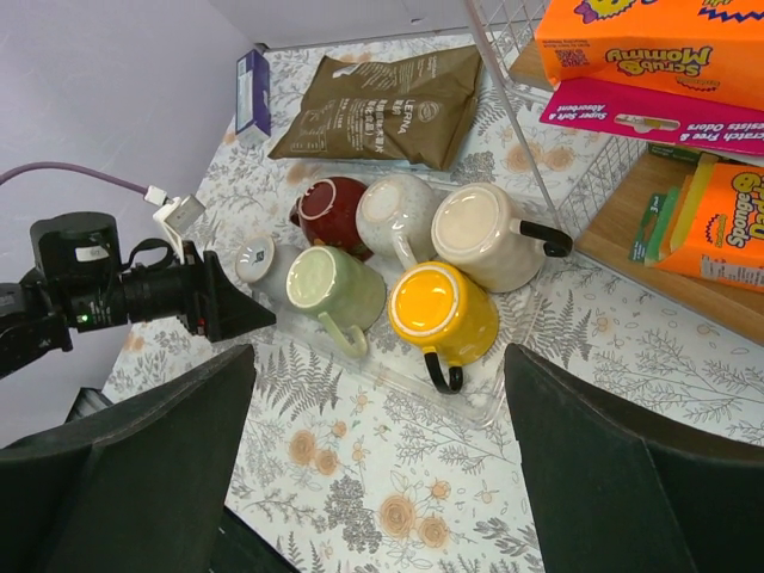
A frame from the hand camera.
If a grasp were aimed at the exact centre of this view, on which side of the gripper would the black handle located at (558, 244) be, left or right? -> right
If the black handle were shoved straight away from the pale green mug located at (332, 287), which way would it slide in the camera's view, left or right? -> right
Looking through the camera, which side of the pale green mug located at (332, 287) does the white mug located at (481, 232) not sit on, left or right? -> left
